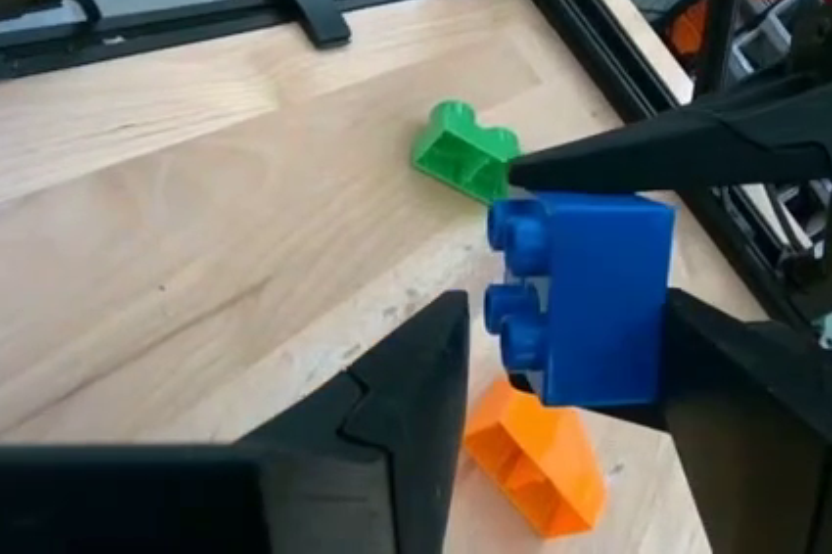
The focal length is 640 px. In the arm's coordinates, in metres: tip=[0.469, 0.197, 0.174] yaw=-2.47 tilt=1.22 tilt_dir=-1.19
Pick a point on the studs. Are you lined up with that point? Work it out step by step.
Studs: at (513, 310)
Going straight down, the gripper lands at: (558, 313)
Gap right in the picture ≈ -0.008 m
Gap up in the picture ≈ -0.001 m
Picture right, in the arm's axes = (cos(yaw), sin(yaw)) = (cos(-2.47), sin(-2.47)) = (-0.783, -0.622)
Picture up, in the arm's axes = (-sin(yaw), cos(yaw)) = (0.622, -0.783)
Move = gap right * picture right + gap up * picture up = -0.008 * (-0.783, -0.622) + (-0.001) * (0.622, -0.783) = (0.006, 0.006) m
Target = tip + move = (0.469, 0.197) + (0.006, 0.006) = (0.475, 0.203) m
Length of the move = sqrt(0.006^2 + 0.006^2) = 0.008 m
Lined up (within 0.02 m)? 0.008 < 0.02, so yes
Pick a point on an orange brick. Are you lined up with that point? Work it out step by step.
Orange brick: at (533, 457)
Going straight down, the gripper lands at: (558, 313)
Gap right in the picture ≈ 0.109 m, after correcting for the viewing angle (in raw pixels, the point is left of the landing spot)
Gap up in the picture ≈ 0.045 m, after correcting for the viewing angle (in raw pixels, the point is below the landing spot)
Picture right, in the arm's axes = (cos(yaw), sin(yaw)) = (cos(-2.47), sin(-2.47)) = (-0.783, -0.622)
Picture up, in the arm's axes = (-sin(yaw), cos(yaw)) = (0.622, -0.783)
Move = gap right * picture right + gap up * picture up = 0.109 * (-0.783, -0.622) + 0.045 * (0.622, -0.783) = (-0.057, -0.103) m
Target = tip + move = (0.469, 0.197) + (-0.057, -0.103) = (0.412, 0.094) m
Length of the move = sqrt((-0.057)^2 + (-0.103)^2) = 0.118 m
Lined up (within 0.02 m)? 0.118 >= 0.02, so no
